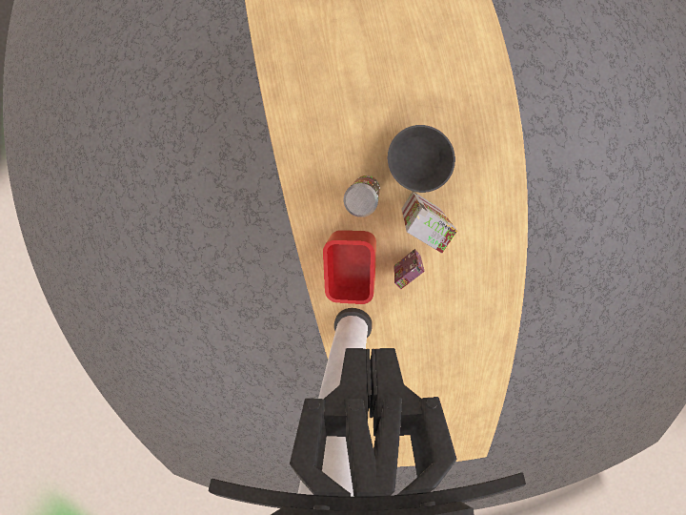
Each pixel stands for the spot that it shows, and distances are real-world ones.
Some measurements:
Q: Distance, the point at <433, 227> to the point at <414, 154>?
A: 7.3 in
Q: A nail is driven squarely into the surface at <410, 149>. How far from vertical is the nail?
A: 0°
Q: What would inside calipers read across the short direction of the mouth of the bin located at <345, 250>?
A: 3.3 in
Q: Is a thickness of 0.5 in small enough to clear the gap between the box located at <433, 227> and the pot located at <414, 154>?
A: no
